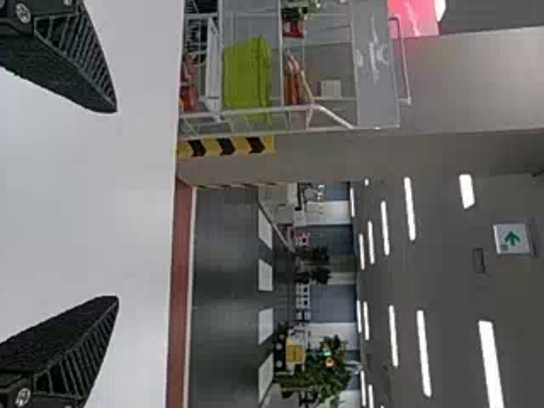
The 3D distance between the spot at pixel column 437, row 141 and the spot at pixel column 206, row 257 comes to 230 centimeters.
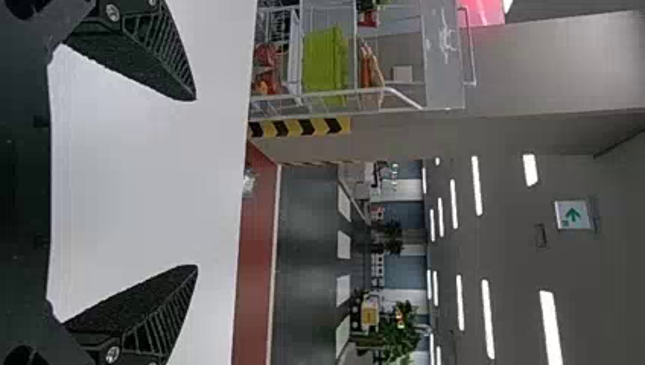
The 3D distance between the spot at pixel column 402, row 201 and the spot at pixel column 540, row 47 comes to 853 centimeters.
